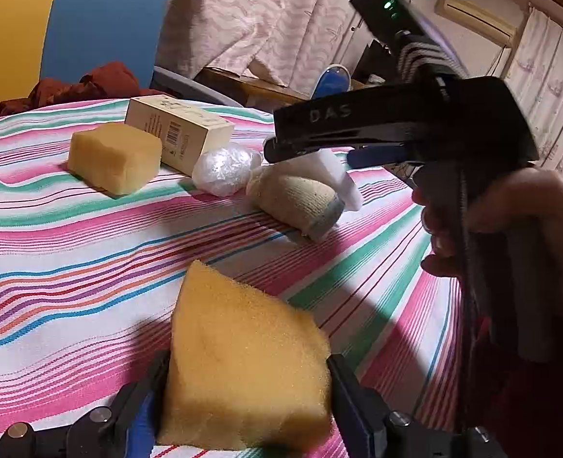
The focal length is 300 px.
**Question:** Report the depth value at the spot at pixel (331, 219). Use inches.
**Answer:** 9.3in

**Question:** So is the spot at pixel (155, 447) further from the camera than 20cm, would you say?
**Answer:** no

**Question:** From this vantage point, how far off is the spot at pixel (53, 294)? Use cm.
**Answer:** 10.6cm

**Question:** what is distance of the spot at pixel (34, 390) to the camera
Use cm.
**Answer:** 6.8cm

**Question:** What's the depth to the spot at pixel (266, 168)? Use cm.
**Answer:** 23.9cm

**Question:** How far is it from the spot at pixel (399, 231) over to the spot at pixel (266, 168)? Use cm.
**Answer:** 21.0cm

